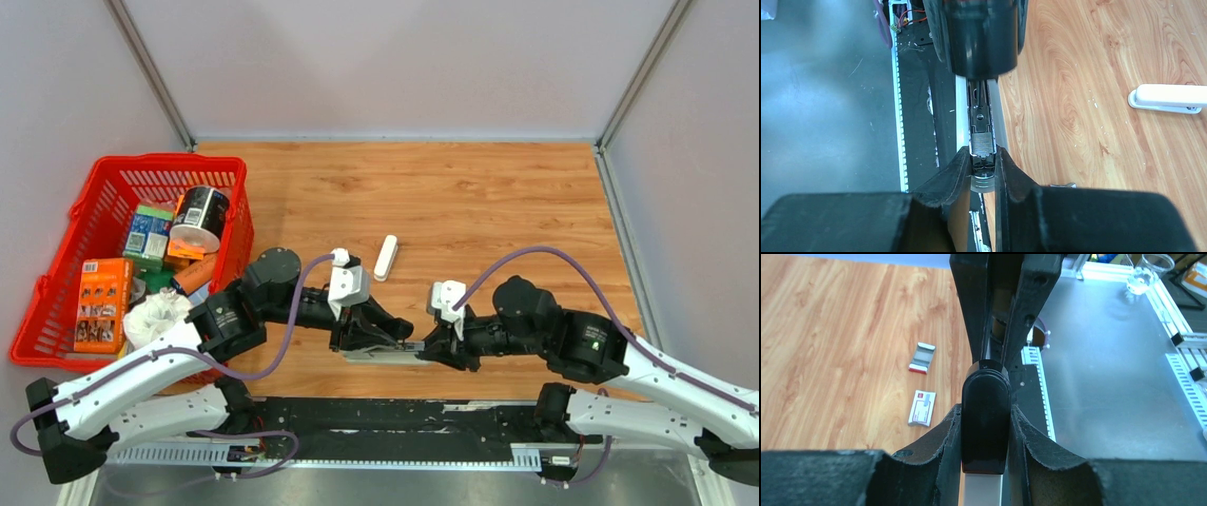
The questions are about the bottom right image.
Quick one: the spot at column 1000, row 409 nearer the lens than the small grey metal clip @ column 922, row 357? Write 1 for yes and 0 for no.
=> 1
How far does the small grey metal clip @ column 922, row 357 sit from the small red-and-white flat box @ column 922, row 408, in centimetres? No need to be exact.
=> 12cm.
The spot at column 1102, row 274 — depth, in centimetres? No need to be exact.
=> 72cm.
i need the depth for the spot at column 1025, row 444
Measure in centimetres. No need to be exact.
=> 8cm.
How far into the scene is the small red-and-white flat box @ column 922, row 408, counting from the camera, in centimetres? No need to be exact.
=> 42cm.
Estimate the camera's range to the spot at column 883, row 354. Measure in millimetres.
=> 483mm.
